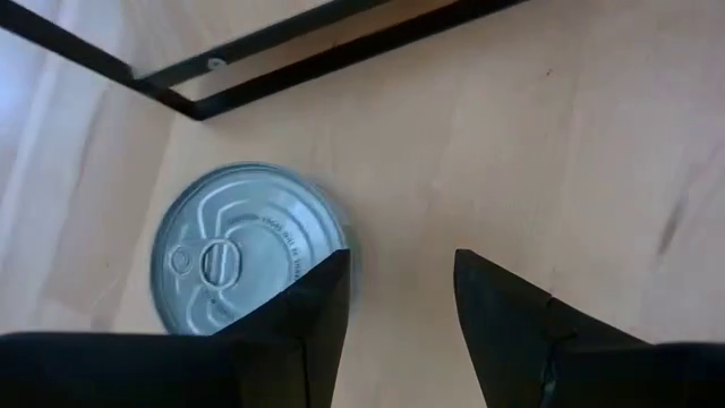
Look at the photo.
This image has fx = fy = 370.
Input: gripper axis vs the silver lid: inside 0.03 metres? Answer yes or no.
Output: no
Input: From the tips of the fingers, how far forward along the approach axis is the silver lid?
Output: About 0.041 metres, forward only.
